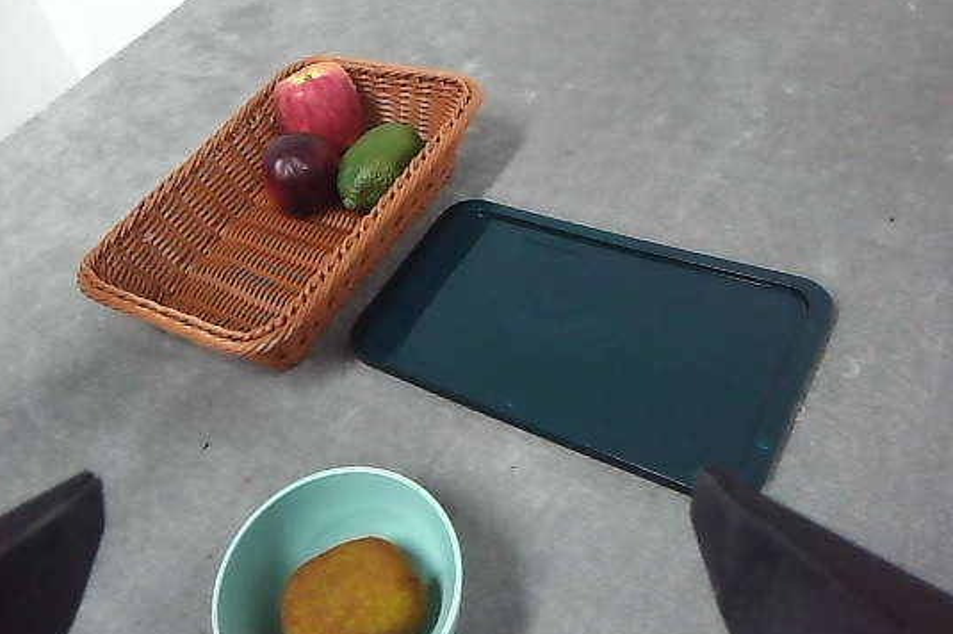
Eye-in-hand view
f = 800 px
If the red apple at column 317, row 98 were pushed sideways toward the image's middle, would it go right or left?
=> Right
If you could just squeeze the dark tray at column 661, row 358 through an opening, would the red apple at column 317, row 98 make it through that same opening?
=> Yes
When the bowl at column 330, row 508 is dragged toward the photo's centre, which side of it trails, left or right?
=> Left
